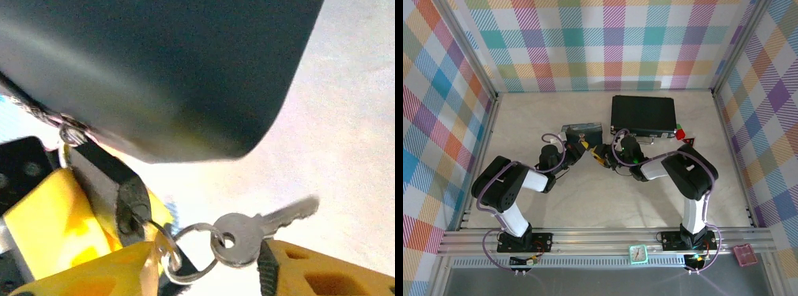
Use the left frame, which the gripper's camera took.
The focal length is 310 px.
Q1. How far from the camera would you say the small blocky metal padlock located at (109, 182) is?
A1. 9.9 cm

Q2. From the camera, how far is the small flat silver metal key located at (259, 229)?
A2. 9.9 cm

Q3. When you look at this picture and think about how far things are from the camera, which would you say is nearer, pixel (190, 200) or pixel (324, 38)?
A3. Pixel (324, 38)

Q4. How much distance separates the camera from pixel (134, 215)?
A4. 10.8 cm

